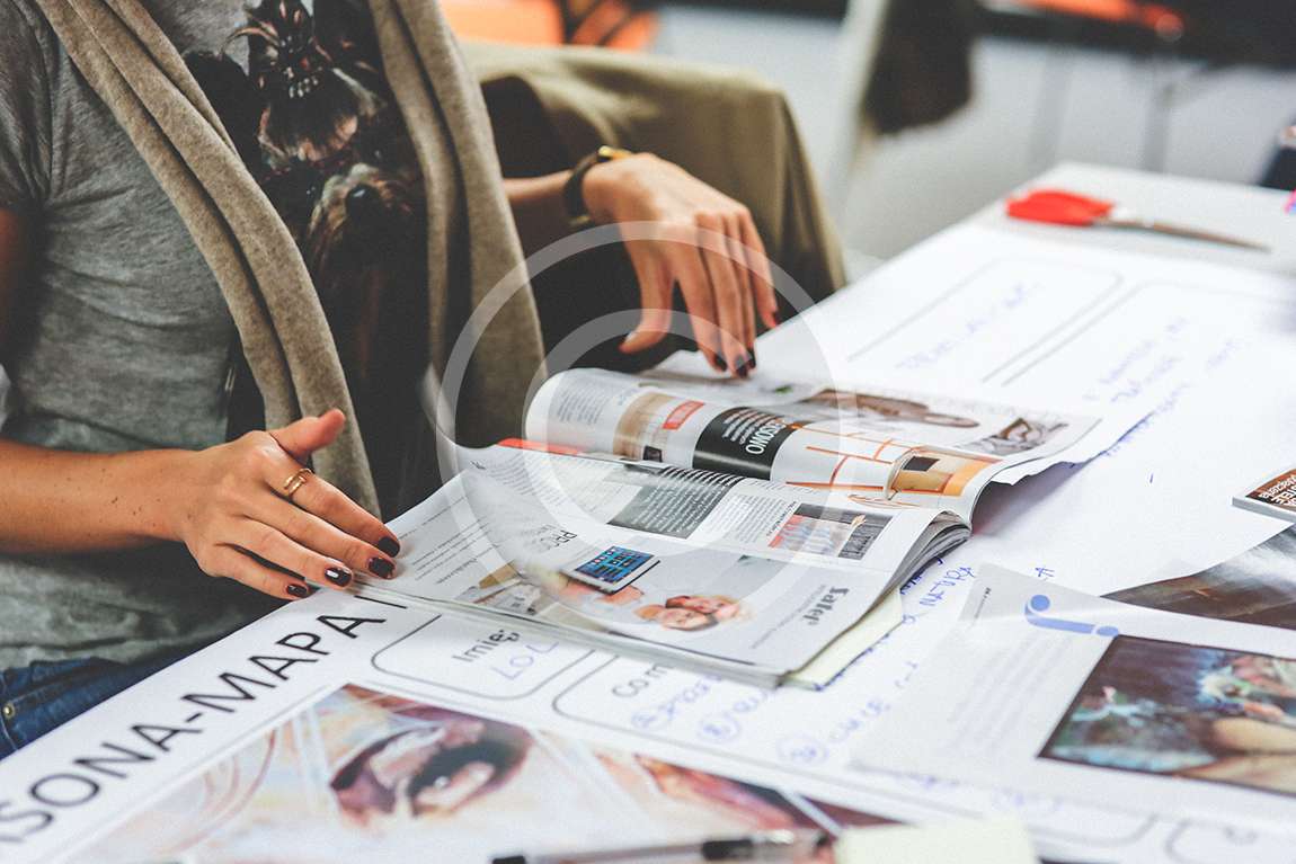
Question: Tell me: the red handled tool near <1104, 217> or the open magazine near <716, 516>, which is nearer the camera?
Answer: The open magazine.

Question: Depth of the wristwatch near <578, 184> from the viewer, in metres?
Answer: 1.27m.

